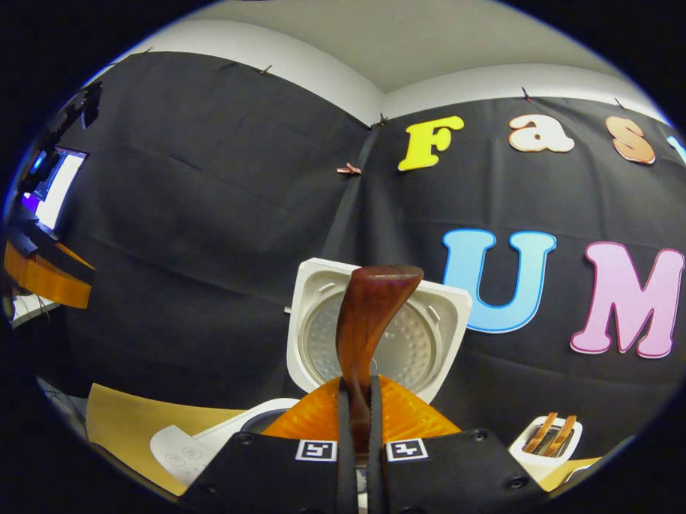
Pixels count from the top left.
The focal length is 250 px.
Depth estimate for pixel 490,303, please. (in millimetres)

541 millimetres.

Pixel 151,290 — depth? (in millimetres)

718 millimetres.

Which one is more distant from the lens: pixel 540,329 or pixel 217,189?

Pixel 217,189.

